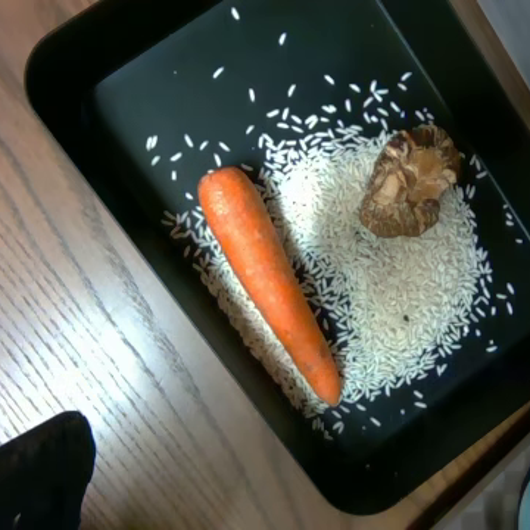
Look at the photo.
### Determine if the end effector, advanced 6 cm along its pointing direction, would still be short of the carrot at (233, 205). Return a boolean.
True

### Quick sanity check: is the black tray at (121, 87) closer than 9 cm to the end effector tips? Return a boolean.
False

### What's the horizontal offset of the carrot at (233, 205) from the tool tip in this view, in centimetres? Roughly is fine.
4 cm left.

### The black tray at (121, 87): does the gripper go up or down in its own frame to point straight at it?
Up.

